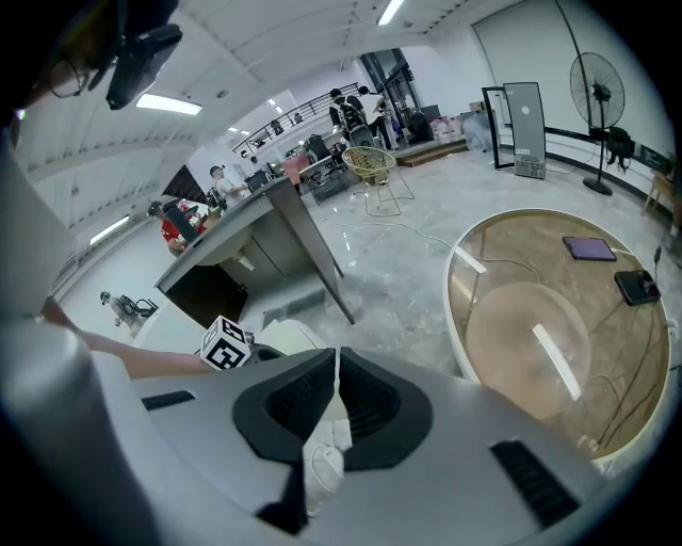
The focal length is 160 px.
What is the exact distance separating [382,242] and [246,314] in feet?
3.84

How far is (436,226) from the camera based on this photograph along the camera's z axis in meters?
1.15

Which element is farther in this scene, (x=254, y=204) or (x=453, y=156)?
(x=453, y=156)

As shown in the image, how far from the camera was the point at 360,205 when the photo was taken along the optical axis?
219.7 cm

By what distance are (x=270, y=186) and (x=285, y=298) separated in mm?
691

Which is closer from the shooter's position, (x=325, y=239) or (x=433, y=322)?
(x=433, y=322)

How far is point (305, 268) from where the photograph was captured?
3.580ft

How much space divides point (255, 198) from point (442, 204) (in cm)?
159.3

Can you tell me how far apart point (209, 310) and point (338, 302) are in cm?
82.1

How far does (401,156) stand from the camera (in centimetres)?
297.5

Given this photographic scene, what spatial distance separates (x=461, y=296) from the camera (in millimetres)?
345

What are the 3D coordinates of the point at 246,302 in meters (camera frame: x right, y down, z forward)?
(-0.731, 0.259, 1.120)

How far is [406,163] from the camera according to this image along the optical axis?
2.86 metres

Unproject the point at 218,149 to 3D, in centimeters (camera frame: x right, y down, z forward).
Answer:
(-274.9, -265.9, 258.1)

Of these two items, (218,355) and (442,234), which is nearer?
(218,355)

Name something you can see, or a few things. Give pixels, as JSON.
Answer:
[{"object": "round beige tub", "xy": [553, 331]}]

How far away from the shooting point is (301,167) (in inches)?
128.08

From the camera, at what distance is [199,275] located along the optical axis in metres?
0.83
